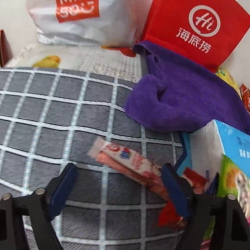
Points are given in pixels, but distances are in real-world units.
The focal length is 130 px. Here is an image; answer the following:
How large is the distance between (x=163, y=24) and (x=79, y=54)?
0.197 meters

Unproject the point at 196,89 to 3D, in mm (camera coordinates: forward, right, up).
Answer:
(259, 166, 83)

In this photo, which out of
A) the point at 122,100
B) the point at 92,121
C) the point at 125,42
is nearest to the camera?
the point at 92,121

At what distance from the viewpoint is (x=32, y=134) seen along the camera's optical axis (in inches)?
4.73

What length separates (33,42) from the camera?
0.733 feet

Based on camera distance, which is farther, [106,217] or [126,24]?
[126,24]

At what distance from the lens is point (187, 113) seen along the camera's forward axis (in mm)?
148

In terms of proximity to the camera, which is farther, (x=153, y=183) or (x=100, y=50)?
(x=100, y=50)

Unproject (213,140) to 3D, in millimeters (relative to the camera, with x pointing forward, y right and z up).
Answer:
(129, 107, -17)

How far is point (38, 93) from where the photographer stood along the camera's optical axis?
0.470 feet

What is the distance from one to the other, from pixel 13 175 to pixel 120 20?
1.017 feet

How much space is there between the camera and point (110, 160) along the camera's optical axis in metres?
0.109

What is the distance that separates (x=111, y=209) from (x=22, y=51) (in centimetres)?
35.9

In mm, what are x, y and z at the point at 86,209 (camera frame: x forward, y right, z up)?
(101, -36, -81)

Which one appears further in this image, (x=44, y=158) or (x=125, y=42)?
(x=125, y=42)

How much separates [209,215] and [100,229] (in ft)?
0.320

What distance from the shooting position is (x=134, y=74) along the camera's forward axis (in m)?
0.226

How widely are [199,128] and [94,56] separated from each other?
0.226 m

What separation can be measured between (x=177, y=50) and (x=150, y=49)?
0.081 m

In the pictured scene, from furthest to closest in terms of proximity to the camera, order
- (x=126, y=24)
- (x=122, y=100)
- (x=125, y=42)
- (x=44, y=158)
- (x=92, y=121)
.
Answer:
(x=125, y=42)
(x=126, y=24)
(x=122, y=100)
(x=92, y=121)
(x=44, y=158)

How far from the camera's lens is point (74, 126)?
0.453 feet

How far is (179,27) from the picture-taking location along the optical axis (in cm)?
21.6

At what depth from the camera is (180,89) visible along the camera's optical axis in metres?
0.235
